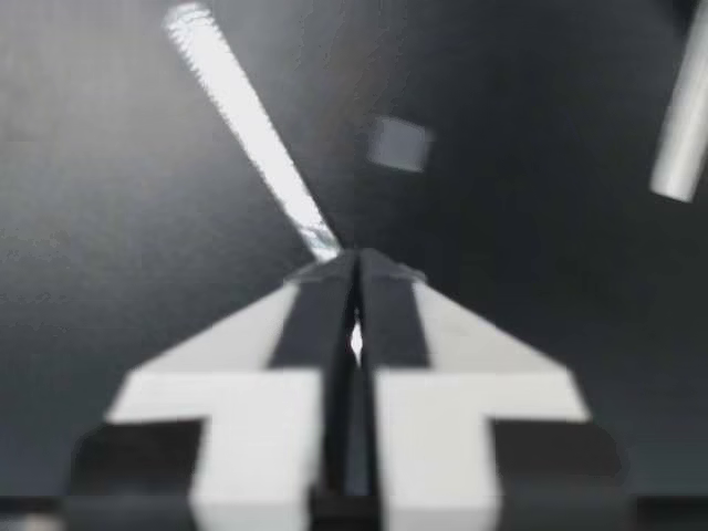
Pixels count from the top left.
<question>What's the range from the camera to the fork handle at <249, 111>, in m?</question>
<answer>0.286</answer>
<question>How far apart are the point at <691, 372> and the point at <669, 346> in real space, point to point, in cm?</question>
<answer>1.5</answer>
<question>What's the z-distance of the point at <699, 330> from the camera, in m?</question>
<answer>0.297</answer>
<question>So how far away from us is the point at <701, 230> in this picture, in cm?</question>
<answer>29.1</answer>
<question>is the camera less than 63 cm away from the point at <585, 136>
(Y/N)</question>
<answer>Y</answer>
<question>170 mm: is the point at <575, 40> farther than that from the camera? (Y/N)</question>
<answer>Y</answer>
